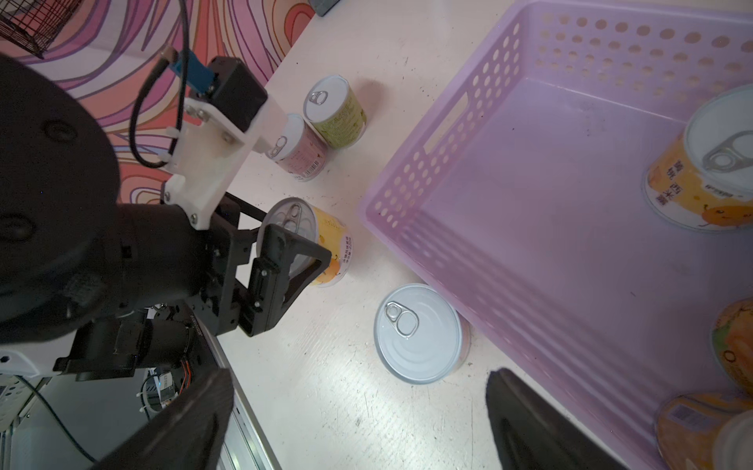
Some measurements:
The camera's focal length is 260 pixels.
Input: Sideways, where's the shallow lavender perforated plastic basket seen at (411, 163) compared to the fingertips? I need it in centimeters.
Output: right by 4.6 centimeters
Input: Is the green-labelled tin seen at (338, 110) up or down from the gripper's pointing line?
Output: up
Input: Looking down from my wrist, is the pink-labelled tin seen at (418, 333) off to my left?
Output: no
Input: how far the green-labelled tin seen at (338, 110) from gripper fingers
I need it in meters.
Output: 0.337 meters
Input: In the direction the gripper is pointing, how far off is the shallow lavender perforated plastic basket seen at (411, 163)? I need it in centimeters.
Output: 20.8 centimeters
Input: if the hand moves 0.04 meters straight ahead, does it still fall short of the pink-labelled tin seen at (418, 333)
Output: yes
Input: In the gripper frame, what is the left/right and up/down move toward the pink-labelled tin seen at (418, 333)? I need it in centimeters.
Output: right by 4.4 centimeters, down by 8.1 centimeters
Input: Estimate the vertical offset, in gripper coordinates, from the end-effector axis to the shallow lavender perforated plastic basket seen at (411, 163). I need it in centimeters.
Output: up by 2.8 centimeters
